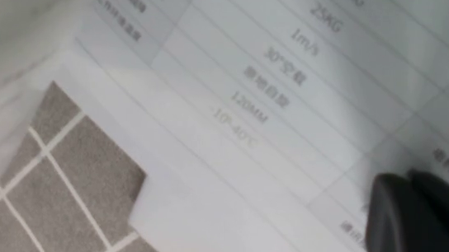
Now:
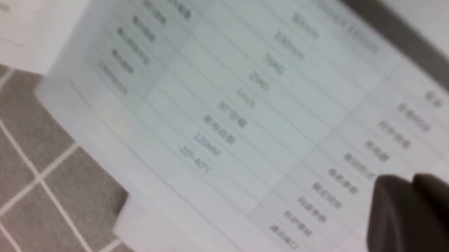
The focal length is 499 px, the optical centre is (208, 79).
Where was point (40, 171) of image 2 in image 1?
[45, 143]
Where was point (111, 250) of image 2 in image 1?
[130, 243]
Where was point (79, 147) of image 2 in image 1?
[86, 116]
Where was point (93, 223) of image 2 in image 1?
[110, 207]
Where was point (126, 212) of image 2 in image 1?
[147, 196]
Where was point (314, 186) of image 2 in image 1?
hidden
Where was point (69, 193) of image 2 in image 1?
[80, 170]
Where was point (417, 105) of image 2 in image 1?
out of view
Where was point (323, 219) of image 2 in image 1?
hidden
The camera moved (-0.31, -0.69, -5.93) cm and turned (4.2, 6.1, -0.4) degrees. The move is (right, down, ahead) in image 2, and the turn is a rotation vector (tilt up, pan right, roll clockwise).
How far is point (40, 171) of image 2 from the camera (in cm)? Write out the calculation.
Match in image 1: (45, 143)
Lens distortion: small
Without the rotation = (45, 143) rotated by (-4.2, -6.1, 0.4) degrees = (-19, 183)
Disparity in x = -19 - 40 = -59 px
Pixels from centre = -19 - 208 = -227 px
Depth = (focal length × move right - pixels from centre × move ahead) / disparity = (499 × (-0.31) - (-227) × (-5.93)) / (-59) = (-154.69 - 1346.11) / (-59) = -1500.8 / (-59) = 25.4 cm
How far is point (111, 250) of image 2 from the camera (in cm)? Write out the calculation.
Match in image 1: (130, 243)
Lens distortion: small
Without the rotation = (130, 243) rotated by (-4.2, -6.1, 0.4) degrees = (70, 288)
Disparity in x = 70 - 111 = -41 px
Pixels from centre = 70 - 208 = -138 px
Depth = (focal length × move right - pixels from centre × move ahead) / disparity = (499 × (-0.31) - (-138) × (-5.93)) / (-41) = (-154.69 - 818.34) / (-41) = -973.03 / (-41) = 23.7 cm
